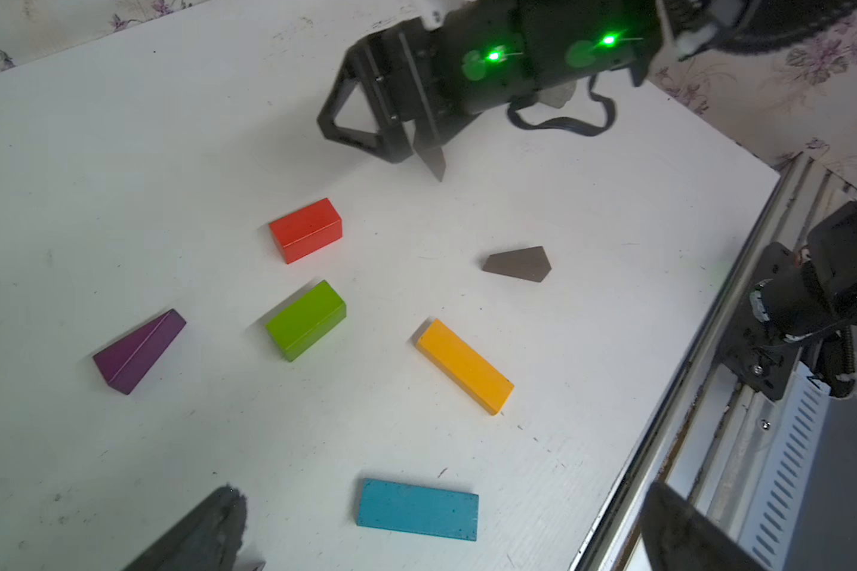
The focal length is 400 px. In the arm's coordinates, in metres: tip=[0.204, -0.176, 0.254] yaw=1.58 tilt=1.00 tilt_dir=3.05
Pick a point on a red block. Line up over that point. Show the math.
Red block: at (308, 228)
Spot straight below the gripper: (393, 516)
Offset right in the image ≈ -0.092 m
Offset up in the image ≈ 0.219 m
Image right, in the arm's axes = (cos(yaw), sin(yaw)) = (cos(1.58), sin(1.58)) = (-0.009, 1.000)
Image up, in the arm's axes = (-sin(yaw), cos(yaw)) = (-1.000, -0.009)
Move = offset right × image right + offset up × image up = -0.092 × (-0.009, 1.000) + 0.219 × (-1.000, -0.009) = (-0.218, -0.094) m
Target = tip + move = (0.204, -0.176) + (-0.218, -0.094) = (-0.014, -0.270) m
Length of the move = √((-0.218)² + (-0.094)²) = 0.237 m
Lined up before moving (within 0.02 m)? 0.237 ≥ 0.02, so no
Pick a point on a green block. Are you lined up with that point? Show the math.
Green block: at (300, 325)
Spot straight below the gripper: (393, 516)
Offset right in the image ≈ -0.085 m
Offset up in the image ≈ 0.129 m
Image right, in the arm's axes = (cos(yaw), sin(yaw)) = (cos(1.58), sin(1.58)) = (-0.009, 1.000)
Image up, in the arm's axes = (-sin(yaw), cos(yaw)) = (-1.000, -0.009)
Move = offset right × image right + offset up × image up = -0.085 × (-0.009, 1.000) + 0.129 × (-1.000, -0.009) = (-0.128, -0.086) m
Target = tip + move = (0.204, -0.176) + (-0.128, -0.086) = (0.076, -0.262) m
Length of the move = √((-0.128)² + (-0.086)²) = 0.154 m
Lined up (within 0.02 m)? 0.154 ≥ 0.02, so no
